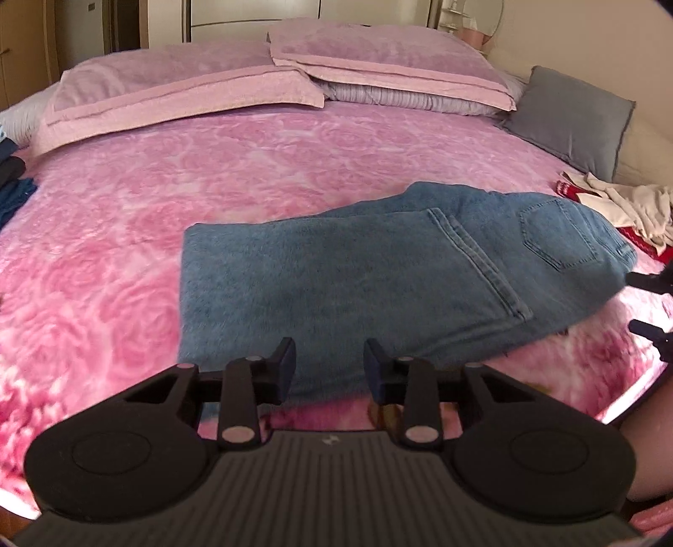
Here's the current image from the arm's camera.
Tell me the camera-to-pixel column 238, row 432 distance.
61mm
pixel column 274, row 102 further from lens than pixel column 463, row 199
yes
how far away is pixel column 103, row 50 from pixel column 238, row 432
3223mm
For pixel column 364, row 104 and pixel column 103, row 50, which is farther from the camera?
pixel column 103, row 50
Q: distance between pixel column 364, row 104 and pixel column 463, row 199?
526mm
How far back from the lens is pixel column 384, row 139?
597mm
